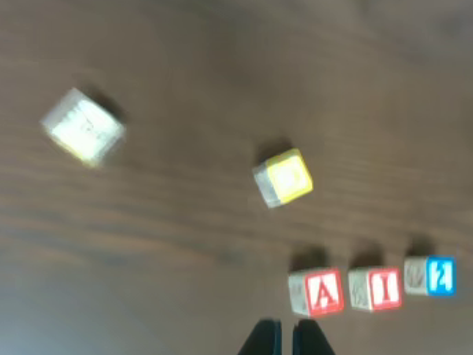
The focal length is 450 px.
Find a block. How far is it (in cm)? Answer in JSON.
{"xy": [282, 175], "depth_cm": 33.6}
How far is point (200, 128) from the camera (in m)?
0.348
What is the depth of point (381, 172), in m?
0.408
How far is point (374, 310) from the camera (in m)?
0.383
